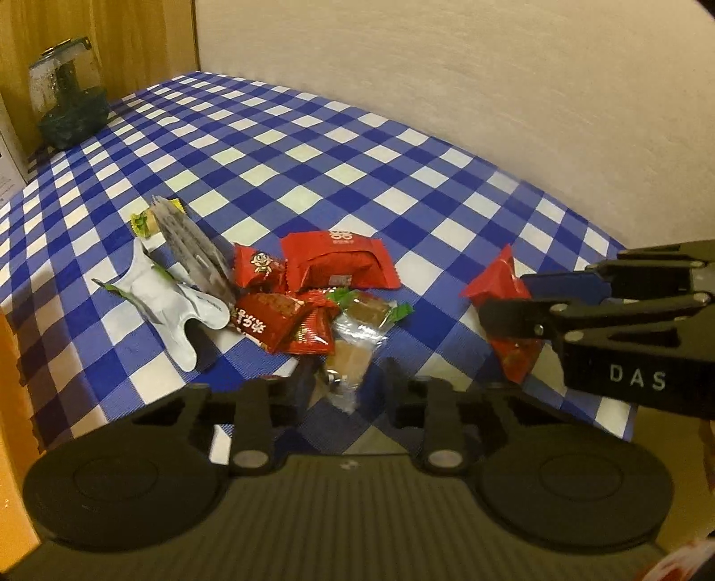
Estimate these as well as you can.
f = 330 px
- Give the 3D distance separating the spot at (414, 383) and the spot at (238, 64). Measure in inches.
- 23.3 inches.
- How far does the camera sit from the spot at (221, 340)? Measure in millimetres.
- 179 millimetres.
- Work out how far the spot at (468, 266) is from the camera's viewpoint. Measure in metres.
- 0.225 metres.
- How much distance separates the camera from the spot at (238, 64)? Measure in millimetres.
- 469 millimetres.
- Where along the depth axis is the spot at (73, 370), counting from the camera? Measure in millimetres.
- 154 millimetres.
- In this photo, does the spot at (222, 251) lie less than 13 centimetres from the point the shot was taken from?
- Nope.
